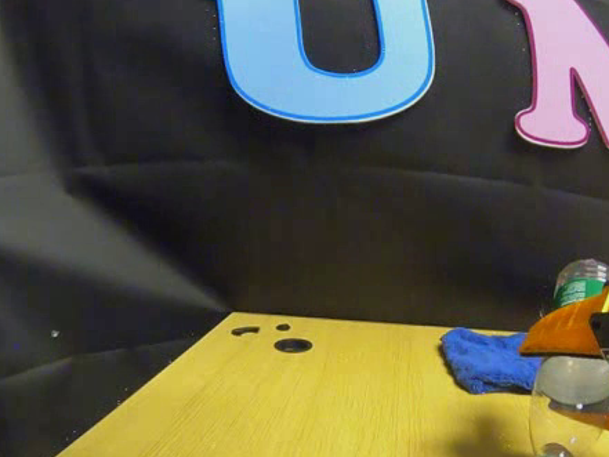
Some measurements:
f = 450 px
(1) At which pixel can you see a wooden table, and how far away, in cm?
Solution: (339,445), 36.2cm
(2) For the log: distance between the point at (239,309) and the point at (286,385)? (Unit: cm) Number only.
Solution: 26.6
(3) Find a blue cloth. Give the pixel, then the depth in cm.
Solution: (486,359), 52.1cm
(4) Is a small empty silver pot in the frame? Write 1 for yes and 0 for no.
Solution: 0
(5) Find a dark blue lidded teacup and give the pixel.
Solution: dark blue lidded teacup not visible
